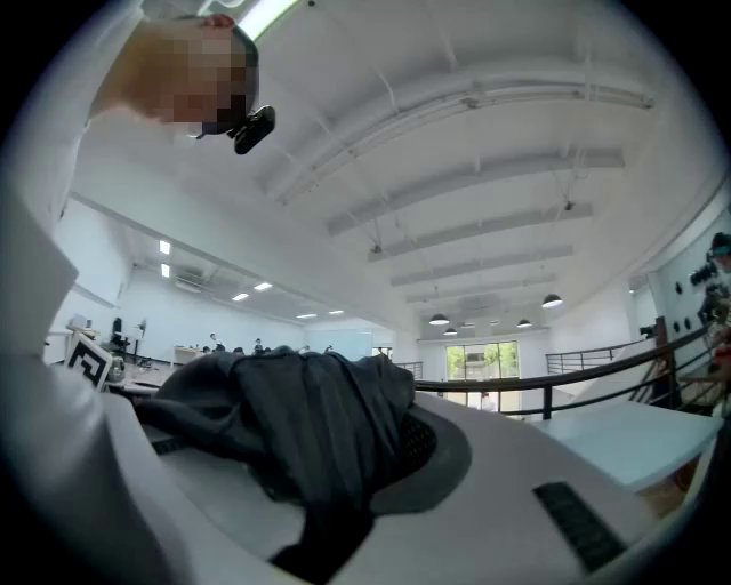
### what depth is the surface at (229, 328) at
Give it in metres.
~5.11 metres

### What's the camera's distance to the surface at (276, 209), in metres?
~2.32 metres

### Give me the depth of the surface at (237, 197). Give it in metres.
~1.78 metres

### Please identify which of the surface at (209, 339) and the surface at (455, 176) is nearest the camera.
the surface at (455, 176)

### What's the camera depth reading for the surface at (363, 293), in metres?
~4.17 metres

